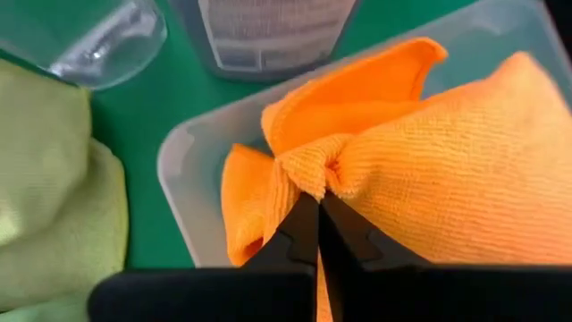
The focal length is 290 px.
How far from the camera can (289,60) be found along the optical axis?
0.159 m

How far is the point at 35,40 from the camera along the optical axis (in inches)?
7.41

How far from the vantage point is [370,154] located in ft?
0.363

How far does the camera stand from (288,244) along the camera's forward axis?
0.218 feet

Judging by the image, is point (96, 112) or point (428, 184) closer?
point (428, 184)

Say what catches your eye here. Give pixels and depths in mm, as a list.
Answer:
- orange towel [429,179]: 109 mm

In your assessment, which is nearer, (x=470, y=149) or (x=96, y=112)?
(x=470, y=149)

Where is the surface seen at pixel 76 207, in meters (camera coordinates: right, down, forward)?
(-0.120, 0.028, 0.167)

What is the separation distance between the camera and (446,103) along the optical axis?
0.390 ft

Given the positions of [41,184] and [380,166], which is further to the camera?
[41,184]

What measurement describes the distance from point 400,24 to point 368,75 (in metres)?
0.105

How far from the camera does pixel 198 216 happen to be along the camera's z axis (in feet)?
0.584

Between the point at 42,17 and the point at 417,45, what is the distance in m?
0.232

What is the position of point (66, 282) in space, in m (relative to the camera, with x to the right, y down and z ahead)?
(-0.126, 0.071, 0.166)

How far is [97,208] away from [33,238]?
0.124 feet

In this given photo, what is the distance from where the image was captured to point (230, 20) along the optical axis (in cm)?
11.7

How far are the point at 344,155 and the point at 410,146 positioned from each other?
0.025m

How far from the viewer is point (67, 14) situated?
0.619 ft
